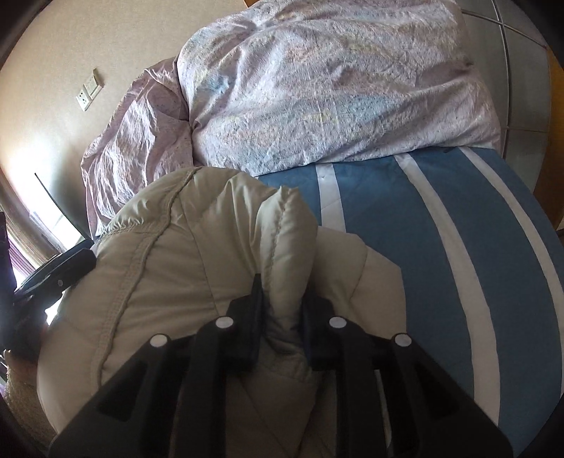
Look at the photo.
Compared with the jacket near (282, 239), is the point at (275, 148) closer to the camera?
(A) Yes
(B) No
B
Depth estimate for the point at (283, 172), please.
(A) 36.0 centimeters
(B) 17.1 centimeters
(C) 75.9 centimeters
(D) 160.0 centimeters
A
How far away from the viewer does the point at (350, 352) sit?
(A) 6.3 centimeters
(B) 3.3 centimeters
A
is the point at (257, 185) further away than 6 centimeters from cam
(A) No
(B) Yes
B
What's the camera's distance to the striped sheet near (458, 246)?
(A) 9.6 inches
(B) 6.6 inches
B
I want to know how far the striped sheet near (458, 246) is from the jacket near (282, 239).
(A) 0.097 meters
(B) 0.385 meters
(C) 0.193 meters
C
